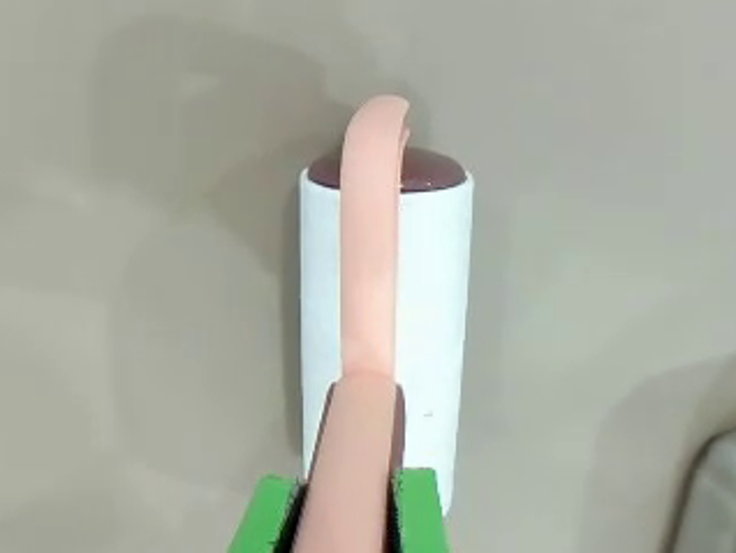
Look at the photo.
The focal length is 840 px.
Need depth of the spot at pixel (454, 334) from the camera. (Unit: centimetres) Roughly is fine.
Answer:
21
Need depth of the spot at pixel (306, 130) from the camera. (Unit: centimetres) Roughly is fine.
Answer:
23
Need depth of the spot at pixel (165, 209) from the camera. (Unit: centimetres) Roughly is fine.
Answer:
22
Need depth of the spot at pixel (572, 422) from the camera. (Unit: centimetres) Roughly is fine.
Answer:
31
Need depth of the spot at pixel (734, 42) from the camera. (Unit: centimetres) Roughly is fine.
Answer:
28
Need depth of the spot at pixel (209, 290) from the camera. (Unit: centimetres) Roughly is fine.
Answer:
23
